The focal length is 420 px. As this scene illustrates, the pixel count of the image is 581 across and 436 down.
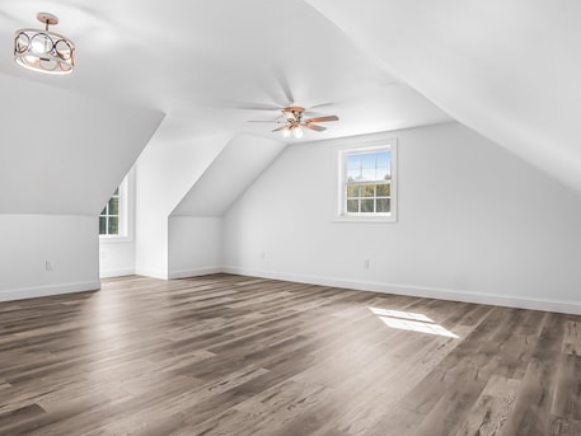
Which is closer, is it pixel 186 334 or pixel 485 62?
pixel 485 62

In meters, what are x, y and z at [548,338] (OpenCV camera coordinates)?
(2.28, 1.07, 3.85)

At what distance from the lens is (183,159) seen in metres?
6.94

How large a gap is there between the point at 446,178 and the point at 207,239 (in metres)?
4.36

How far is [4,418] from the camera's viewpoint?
7.09 ft

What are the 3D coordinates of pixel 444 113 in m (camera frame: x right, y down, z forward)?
(1.82, -1.24, 5.10)

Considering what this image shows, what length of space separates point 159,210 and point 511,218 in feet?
17.6

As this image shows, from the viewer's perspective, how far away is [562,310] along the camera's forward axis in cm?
491

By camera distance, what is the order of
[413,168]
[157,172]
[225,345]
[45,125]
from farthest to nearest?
1. [157,172]
2. [413,168]
3. [45,125]
4. [225,345]

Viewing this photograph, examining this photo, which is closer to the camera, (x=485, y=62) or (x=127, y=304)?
(x=485, y=62)

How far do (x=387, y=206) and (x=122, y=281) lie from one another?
4366 millimetres

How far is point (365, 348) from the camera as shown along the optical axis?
3.49 m

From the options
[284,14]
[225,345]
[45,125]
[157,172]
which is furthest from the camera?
[157,172]

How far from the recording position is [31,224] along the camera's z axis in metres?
5.38

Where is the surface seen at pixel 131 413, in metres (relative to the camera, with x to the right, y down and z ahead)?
(-0.85, 1.05, 2.24)

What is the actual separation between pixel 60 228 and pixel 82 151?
1.34 meters

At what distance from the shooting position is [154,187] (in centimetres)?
738

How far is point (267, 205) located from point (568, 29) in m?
6.57

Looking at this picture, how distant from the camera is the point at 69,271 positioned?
575cm

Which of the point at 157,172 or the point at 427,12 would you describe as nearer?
the point at 427,12

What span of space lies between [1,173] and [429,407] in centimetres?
485

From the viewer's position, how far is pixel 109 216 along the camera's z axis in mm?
7507

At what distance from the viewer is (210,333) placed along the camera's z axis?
3.84 meters
